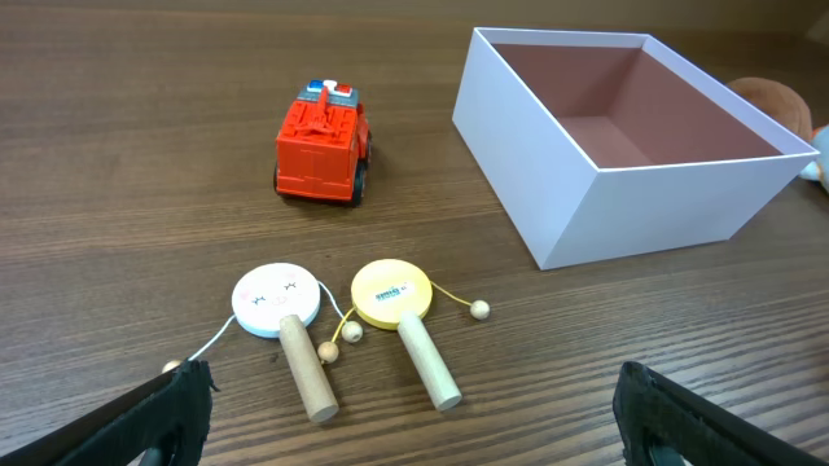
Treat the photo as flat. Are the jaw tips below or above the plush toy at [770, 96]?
below

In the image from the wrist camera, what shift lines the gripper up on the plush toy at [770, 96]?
0.315 m right / 0.019 m up

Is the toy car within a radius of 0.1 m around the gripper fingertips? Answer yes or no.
no

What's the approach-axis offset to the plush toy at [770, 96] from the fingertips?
~0.316 m

